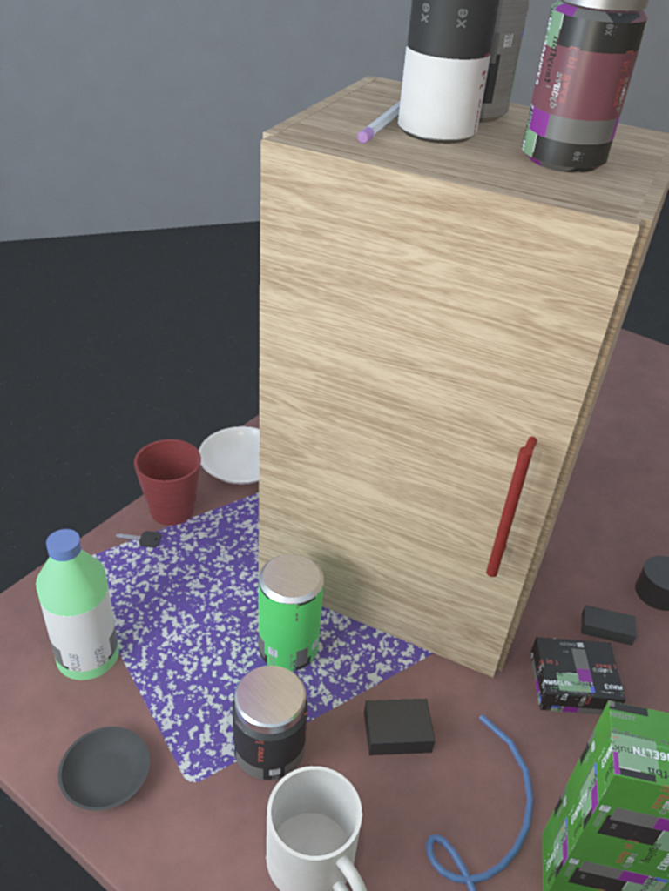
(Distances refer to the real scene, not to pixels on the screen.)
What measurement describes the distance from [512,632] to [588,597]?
183 mm

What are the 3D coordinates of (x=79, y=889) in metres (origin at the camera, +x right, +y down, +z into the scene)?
(-0.423, 0.738, 1.309)

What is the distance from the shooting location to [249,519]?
3.379 feet

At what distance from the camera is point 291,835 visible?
0.716 meters

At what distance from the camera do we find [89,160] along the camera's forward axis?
9.950ft

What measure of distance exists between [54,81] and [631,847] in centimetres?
301.1

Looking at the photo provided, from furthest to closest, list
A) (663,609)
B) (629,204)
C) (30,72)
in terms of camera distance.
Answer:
(30,72), (663,609), (629,204)

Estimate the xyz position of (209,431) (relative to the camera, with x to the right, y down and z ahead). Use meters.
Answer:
(-0.360, -0.041, 2.271)

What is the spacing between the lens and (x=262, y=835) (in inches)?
28.28

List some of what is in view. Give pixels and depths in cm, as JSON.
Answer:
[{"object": "box", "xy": [575, 675], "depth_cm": 83.8}]

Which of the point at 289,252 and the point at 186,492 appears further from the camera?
the point at 186,492

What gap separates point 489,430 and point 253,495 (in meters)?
0.464

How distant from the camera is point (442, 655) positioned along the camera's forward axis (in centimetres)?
87.8

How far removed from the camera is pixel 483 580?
0.785 m

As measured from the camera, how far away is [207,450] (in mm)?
1108

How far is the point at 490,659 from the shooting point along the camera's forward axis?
0.847 metres

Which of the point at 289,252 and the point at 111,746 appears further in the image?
the point at 111,746

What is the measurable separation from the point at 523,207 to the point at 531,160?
0.082 m
